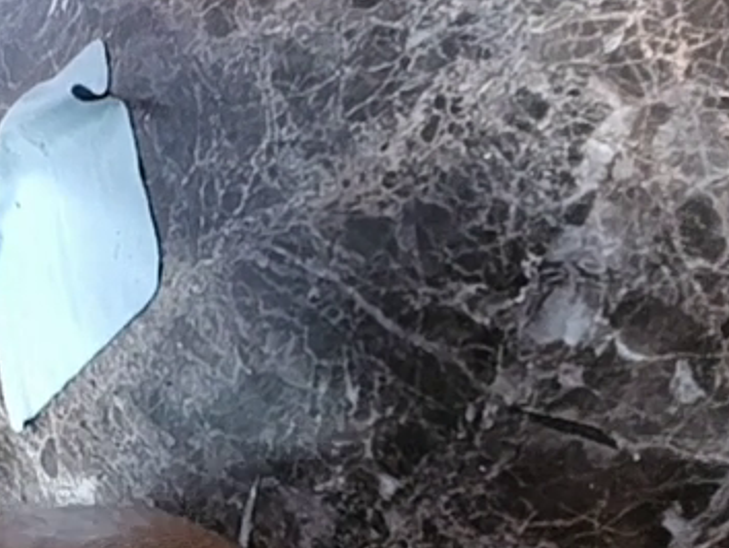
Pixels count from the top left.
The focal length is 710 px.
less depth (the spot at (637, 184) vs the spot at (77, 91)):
The spot at (637, 184).
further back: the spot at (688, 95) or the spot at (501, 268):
The spot at (501, 268).
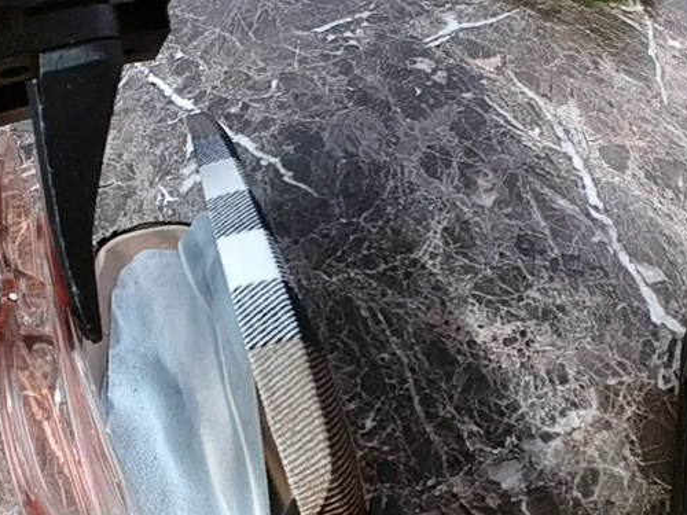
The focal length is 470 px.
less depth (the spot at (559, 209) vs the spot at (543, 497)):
The spot at (543, 497).
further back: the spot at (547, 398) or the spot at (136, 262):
The spot at (136, 262).
